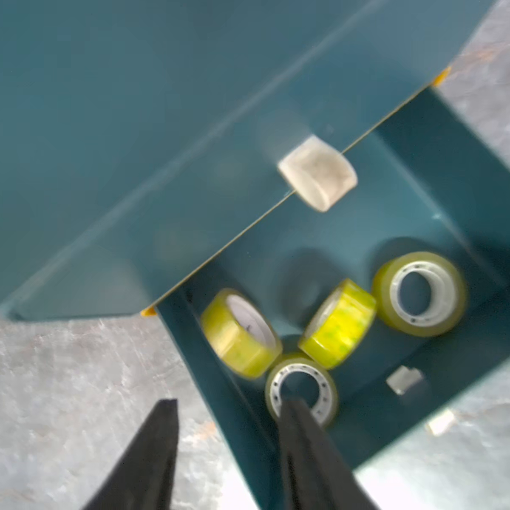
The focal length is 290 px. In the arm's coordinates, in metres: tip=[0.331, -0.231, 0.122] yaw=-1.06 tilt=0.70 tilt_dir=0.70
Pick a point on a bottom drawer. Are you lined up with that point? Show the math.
Bottom drawer: at (437, 197)
Going straight down, the gripper lands at: (249, 362)
Gap right in the picture ≈ 0.126 m
Gap up in the picture ≈ 0.100 m
Picture right, in the arm's axes = (cos(yaw), sin(yaw)) = (cos(-1.06), sin(-1.06)) = (0.489, -0.872)
Picture up, in the arm's axes = (-sin(yaw), cos(yaw)) = (0.872, 0.489)
Move = gap right * picture right + gap up * picture up = 0.126 * (0.489, -0.872) + 0.100 * (0.872, 0.489) = (0.149, -0.061) m
Target = tip + move = (0.331, -0.231) + (0.149, -0.061) = (0.480, -0.292) m
Distance to move = sqrt(0.149^2 + (-0.061)^2) = 0.161 m
Lined up (within 0.02 m)? 0.161 >= 0.02, so no
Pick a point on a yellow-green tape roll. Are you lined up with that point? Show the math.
Yellow-green tape roll: at (344, 317)
Going straight down, the gripper lands at: (249, 362)
Gap right in the picture ≈ 0.055 m
Gap up in the picture ≈ 0.029 m
Picture right, in the arm's axes = (cos(yaw), sin(yaw)) = (cos(-1.06), sin(-1.06)) = (0.489, -0.872)
Picture up, in the arm's axes = (-sin(yaw), cos(yaw)) = (0.872, 0.489)
Move = gap right * picture right + gap up * picture up = 0.055 * (0.489, -0.872) + 0.029 * (0.872, 0.489) = (0.052, -0.034) m
Target = tip + move = (0.331, -0.231) + (0.052, -0.034) = (0.383, -0.265) m
Distance to move = sqrt(0.052^2 + (-0.034)^2) = 0.062 m
Lined up (within 0.02 m)? 0.062 >= 0.02, so no
